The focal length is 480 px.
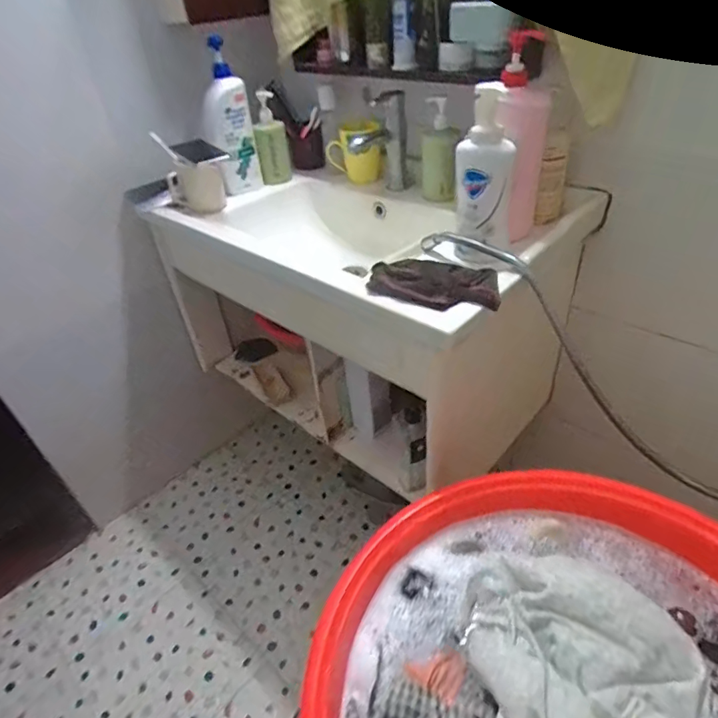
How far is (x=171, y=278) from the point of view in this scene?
115.6cm

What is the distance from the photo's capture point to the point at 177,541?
126.3cm

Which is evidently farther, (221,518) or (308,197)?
(221,518)

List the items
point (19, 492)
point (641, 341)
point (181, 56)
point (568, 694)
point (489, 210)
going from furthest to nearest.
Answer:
point (19, 492), point (181, 56), point (641, 341), point (489, 210), point (568, 694)

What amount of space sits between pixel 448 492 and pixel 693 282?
65.8 cm

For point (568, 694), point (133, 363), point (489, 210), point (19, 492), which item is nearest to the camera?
point (568, 694)

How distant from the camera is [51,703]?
3.241 feet

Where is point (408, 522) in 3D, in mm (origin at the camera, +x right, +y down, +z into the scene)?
(61, 204, 602)

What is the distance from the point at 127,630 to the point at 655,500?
111.2cm

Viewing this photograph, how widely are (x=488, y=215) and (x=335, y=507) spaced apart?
3.013 ft

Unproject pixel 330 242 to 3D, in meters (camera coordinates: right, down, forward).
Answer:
(-0.061, -0.252, 1.039)

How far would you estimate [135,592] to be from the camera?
3.783 feet

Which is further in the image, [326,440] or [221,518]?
[221,518]

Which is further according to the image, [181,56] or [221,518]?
[221,518]

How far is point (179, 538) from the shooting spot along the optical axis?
1.270 meters

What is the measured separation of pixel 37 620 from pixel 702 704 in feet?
4.221

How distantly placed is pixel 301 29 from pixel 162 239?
52.0cm

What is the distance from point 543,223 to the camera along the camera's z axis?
819 millimetres

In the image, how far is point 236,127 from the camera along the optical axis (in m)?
0.988

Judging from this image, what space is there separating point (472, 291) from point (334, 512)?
0.882 meters

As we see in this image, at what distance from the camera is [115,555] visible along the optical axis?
124.5 centimetres

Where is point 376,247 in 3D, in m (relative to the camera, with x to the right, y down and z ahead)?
(0.038, -0.239, 1.030)

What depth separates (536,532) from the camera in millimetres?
625
